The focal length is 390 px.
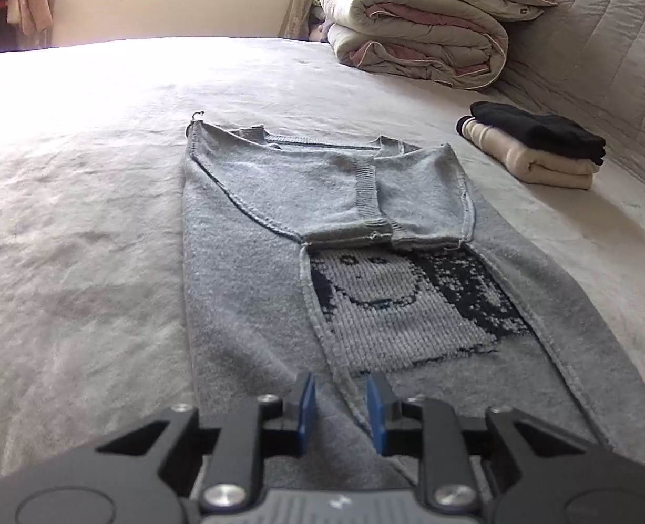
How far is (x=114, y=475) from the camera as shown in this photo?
60 millimetres

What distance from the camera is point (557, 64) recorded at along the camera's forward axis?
0.885 metres

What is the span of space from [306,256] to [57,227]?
199mm

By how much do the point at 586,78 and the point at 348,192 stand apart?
933 mm

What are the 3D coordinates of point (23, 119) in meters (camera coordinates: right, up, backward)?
(-0.465, 0.229, -0.449)

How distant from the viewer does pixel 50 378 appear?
0.160 meters

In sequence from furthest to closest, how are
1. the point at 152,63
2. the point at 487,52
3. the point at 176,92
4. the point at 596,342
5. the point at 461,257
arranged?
the point at 487,52, the point at 152,63, the point at 176,92, the point at 461,257, the point at 596,342

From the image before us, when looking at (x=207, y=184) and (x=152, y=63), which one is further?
(x=152, y=63)

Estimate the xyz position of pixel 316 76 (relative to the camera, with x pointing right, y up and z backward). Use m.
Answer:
(-0.017, 0.399, -0.782)

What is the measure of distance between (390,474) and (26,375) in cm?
18.8

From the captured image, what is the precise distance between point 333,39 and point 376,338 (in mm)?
1240

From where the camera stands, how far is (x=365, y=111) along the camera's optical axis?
60.4 centimetres

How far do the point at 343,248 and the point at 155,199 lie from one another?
0.164 m

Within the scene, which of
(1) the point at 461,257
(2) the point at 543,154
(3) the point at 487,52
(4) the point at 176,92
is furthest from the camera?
(3) the point at 487,52

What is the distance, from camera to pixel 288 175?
1.166ft

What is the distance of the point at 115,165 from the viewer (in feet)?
1.135

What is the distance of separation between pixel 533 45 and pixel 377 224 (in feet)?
3.693

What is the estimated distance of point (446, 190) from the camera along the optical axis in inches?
14.83

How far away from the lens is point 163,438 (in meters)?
0.077

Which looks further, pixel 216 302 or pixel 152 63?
pixel 152 63

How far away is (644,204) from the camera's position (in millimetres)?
547

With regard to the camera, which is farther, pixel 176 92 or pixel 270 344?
pixel 176 92

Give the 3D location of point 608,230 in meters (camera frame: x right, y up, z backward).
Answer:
(0.390, 0.049, -0.433)
